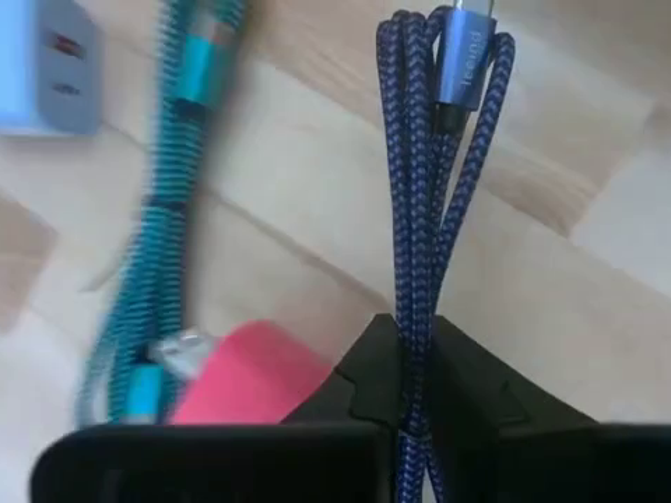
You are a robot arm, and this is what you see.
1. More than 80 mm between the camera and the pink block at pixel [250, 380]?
yes
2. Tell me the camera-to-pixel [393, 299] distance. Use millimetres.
139 mm
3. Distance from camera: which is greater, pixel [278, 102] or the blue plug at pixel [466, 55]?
pixel [278, 102]
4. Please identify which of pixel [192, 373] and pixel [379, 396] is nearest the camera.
pixel [379, 396]
